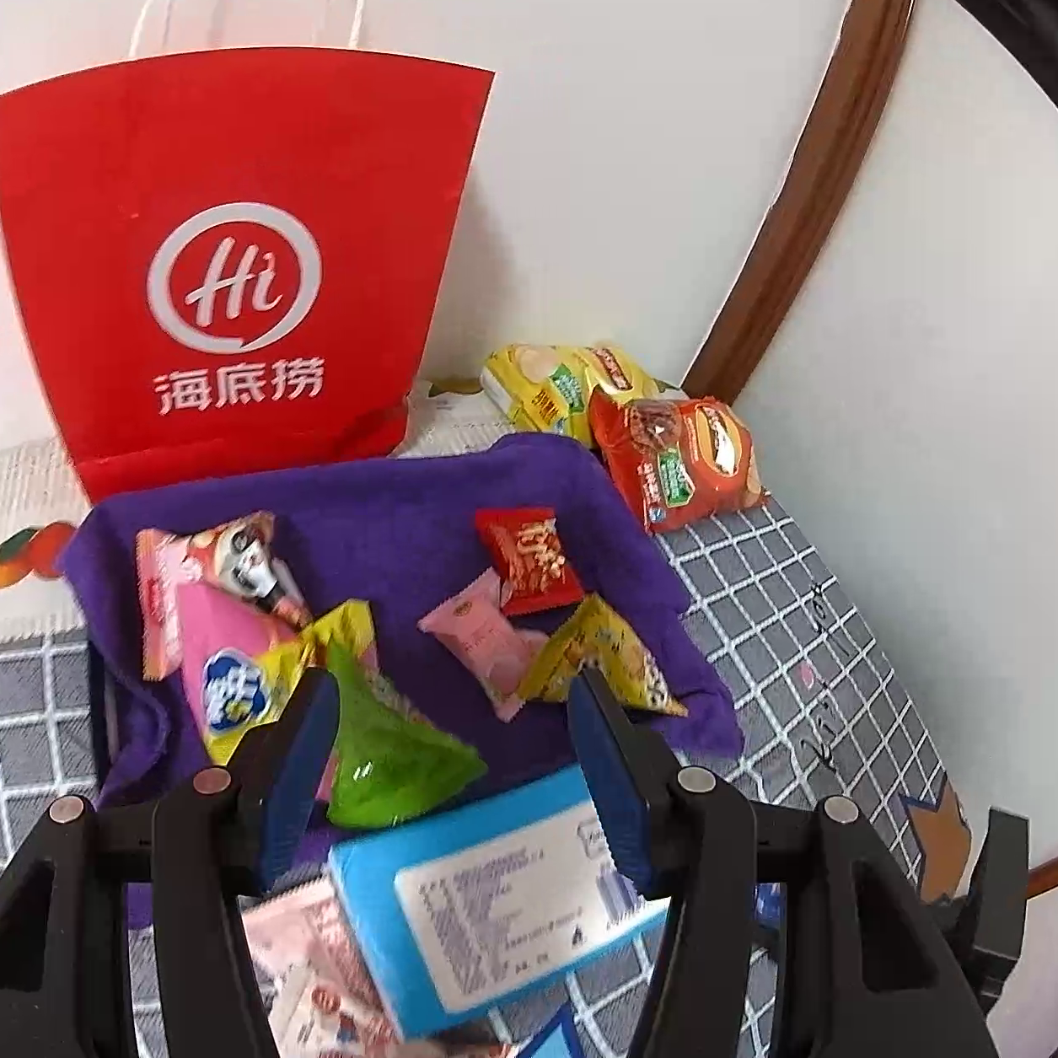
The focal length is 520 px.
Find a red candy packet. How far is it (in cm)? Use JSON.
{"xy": [520, 538], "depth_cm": 32.9}
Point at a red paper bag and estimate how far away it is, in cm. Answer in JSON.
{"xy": [230, 230], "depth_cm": 18.5}
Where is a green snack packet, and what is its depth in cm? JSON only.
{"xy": [399, 766], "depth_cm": 18.1}
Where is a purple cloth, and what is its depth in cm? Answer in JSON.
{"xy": [379, 530], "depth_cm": 32.1}
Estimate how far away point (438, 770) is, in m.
0.179
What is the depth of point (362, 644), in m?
0.250
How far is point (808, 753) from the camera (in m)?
0.293
